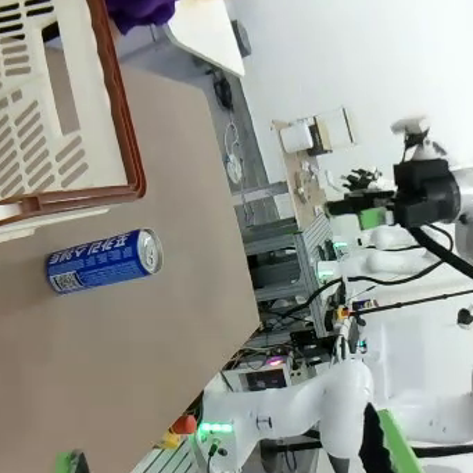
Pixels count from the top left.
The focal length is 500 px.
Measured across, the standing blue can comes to 5.1 centimetres.
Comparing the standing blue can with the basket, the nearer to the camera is the basket.
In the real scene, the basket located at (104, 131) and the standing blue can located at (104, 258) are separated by 18.1 centimetres, point to point.
